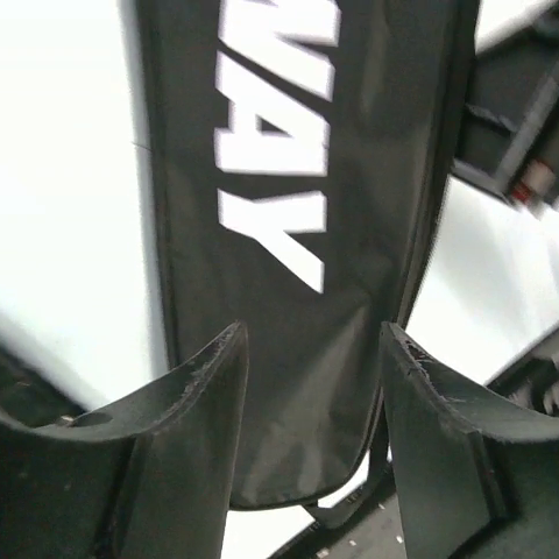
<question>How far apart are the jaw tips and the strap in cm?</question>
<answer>approximately 18.5 cm</answer>
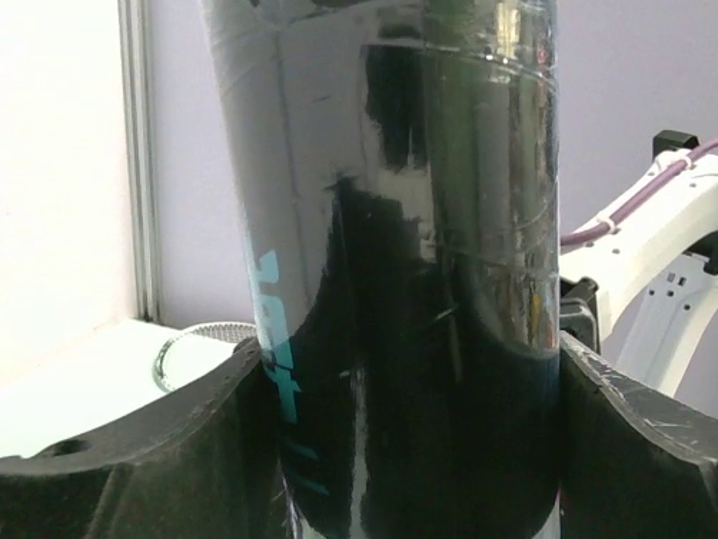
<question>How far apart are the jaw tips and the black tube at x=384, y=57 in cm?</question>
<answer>approximately 8.3 cm</answer>
